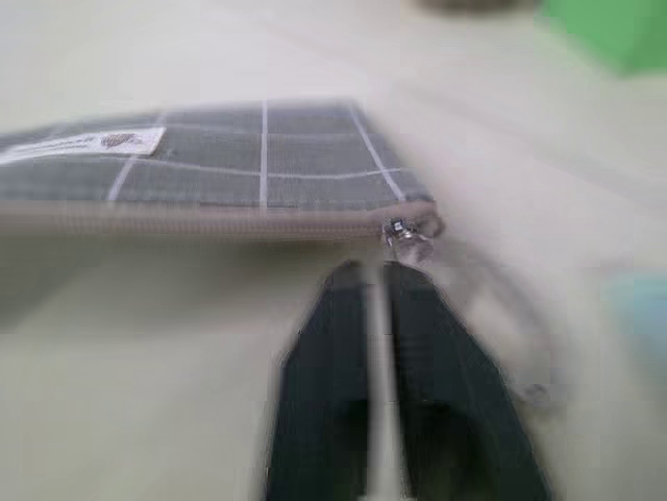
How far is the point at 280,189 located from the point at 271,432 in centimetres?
8.0

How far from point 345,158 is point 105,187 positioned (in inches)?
3.11

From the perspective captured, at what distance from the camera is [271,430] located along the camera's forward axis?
0.198ft

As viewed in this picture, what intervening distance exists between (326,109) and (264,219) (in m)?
0.12

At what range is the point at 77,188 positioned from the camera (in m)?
0.11

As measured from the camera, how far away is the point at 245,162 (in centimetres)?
14.3

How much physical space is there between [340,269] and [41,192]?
0.09 meters

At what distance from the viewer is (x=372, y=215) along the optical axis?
0.393 ft

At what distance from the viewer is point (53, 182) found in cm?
11.3

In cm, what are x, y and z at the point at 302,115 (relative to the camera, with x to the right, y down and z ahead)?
(-1.2, -6.3, 19.5)

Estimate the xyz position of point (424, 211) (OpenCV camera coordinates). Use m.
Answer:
(0.030, -0.012, 0.130)

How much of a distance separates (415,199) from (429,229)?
12 mm

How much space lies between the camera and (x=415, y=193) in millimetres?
132

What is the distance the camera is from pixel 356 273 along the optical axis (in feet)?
0.28

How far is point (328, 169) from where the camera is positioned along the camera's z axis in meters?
0.14

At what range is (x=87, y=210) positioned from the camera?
4.21 inches

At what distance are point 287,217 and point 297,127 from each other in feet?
0.26

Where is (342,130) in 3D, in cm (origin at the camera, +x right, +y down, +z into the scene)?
(0.6, -5.1, 17.6)
